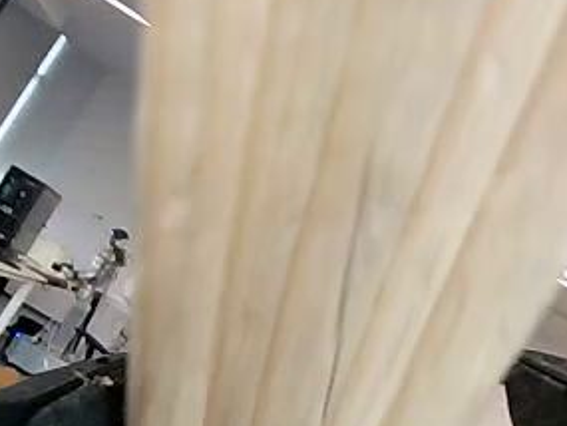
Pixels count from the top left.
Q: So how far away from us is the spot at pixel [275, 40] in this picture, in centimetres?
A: Close to 6.5 cm.
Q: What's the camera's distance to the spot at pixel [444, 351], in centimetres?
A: Close to 7.0 cm.
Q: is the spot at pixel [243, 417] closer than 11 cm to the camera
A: Yes.
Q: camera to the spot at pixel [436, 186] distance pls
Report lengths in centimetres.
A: About 6.7 cm from the camera.
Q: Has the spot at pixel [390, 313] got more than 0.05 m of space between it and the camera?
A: Yes.
